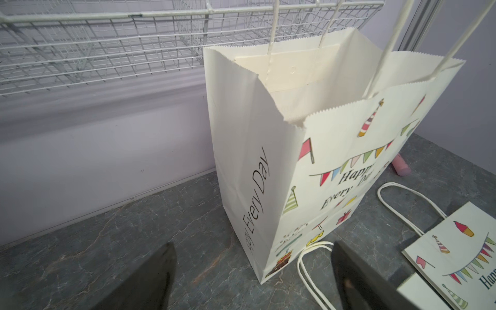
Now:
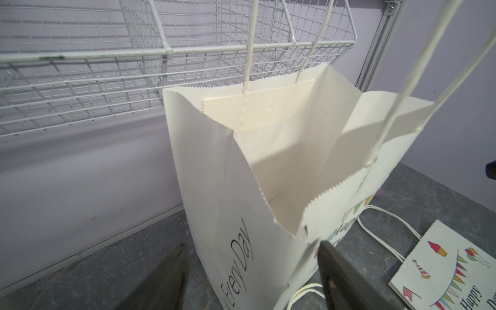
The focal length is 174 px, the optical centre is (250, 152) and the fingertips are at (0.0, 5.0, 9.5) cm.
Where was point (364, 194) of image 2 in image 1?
[374, 141]
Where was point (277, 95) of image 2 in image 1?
[301, 58]
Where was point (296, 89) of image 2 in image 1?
[319, 53]
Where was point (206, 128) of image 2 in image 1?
[237, 75]
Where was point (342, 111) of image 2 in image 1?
[364, 75]
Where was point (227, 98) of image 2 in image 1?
[254, 58]
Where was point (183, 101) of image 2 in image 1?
[218, 56]
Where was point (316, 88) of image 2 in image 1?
[341, 54]
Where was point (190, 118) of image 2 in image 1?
[223, 70]
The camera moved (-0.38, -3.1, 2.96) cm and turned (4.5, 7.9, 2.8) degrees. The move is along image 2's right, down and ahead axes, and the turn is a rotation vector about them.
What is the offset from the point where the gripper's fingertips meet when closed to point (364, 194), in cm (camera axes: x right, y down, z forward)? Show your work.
In image 1: (374, 141)
Lens distortion: small, but non-square pixels can throw off triangulation
Depth by eye ~ 13.0 cm
Right of the camera ~ 8.5 cm
Down from the camera ~ 2.9 cm
Offset = (right, down, depth) - fingertips = (8.5, 2.9, 13.0) - (0.0, 5.0, 9.5) = (8.5, -2.1, 3.5) cm
Between the fingers? no
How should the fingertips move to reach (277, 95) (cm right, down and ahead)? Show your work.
In image 1: (301, 58)
Lens distortion: small, but non-square pixels can throw off triangulation
Depth by eye ~ 18.7 cm
Right of the camera ~ 3.0 cm
Down from the camera ~ -5.7 cm
Offset = (right, down, depth) - fingertips = (3.0, -5.7, 18.7) - (0.0, 5.0, 9.5) = (3.0, -10.7, 9.2) cm
Between the fingers? no
